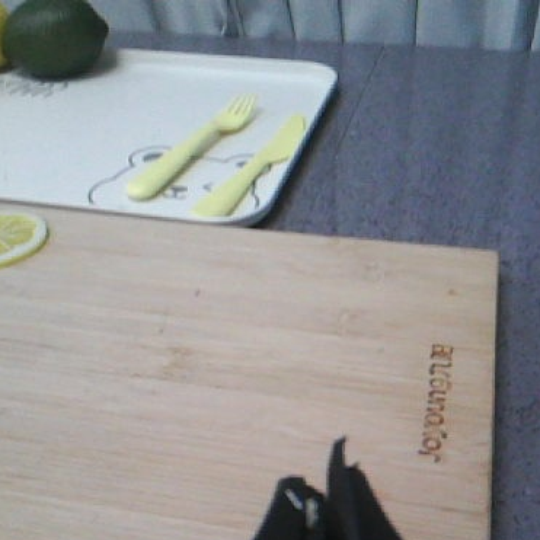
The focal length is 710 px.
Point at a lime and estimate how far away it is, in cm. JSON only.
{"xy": [54, 37], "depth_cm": 60.2}
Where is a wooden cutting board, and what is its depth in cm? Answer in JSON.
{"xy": [79, 421], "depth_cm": 30.3}
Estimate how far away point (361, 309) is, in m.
0.36
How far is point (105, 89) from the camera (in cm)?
62.1
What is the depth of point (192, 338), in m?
0.34
